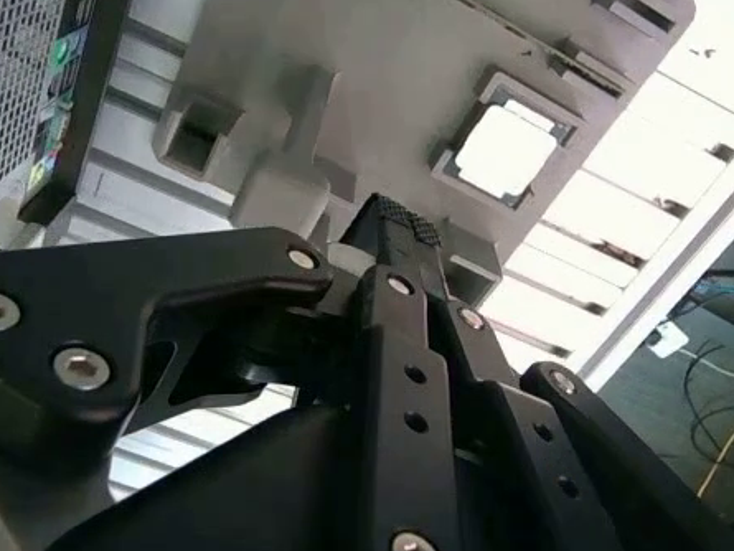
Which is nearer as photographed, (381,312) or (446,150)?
(381,312)

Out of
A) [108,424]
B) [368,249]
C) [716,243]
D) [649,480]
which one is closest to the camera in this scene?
[108,424]

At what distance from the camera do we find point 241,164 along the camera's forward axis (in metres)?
0.369

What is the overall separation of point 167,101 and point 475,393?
30.0 cm

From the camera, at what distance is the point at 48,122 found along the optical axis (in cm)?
32.1

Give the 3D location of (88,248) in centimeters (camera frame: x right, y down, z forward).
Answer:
(-3.9, -0.4, 9.1)

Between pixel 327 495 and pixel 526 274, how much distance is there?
0.352 m

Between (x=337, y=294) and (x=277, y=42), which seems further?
(x=277, y=42)

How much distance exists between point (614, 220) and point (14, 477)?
0.376 metres

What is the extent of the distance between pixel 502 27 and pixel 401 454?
29.5 cm

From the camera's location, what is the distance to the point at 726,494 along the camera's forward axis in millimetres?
1719

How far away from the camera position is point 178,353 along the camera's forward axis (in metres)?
0.100

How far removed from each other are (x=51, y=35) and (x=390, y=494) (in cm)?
28.4

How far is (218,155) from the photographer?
0.326 metres

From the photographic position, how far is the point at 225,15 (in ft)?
1.073

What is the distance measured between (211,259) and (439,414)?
43 mm

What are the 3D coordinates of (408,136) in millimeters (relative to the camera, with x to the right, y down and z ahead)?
(22, -76, 358)

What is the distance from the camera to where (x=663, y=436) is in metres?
1.627

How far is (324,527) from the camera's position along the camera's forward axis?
7.3cm

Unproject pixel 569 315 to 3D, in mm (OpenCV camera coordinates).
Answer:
(132, 26, 429)

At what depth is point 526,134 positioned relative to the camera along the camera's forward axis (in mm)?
341

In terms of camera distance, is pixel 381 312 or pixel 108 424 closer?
pixel 108 424

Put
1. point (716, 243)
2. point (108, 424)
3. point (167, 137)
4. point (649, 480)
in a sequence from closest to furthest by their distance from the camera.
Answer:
point (108, 424) < point (649, 480) < point (167, 137) < point (716, 243)
